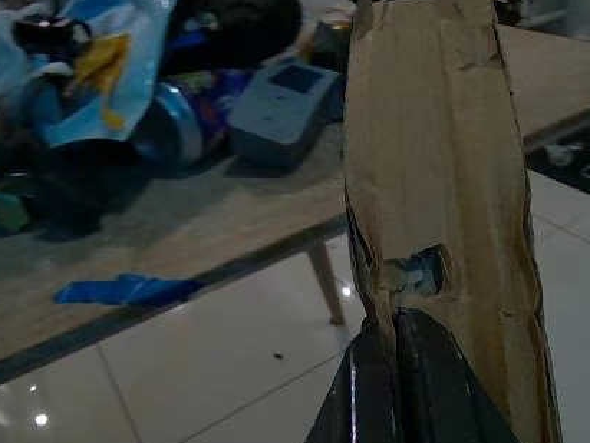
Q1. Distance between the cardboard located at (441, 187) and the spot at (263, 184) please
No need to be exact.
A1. Approximately 23 cm.

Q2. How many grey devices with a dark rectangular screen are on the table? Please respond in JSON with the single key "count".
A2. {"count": 1}

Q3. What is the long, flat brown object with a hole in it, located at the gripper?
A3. A piece of cardboard.

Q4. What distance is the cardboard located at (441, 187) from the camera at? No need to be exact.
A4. Approximately 13 cm.

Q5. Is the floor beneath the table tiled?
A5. Yes, it is tiled.

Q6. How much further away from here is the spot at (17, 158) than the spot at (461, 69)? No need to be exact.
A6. Approximately 19 cm.

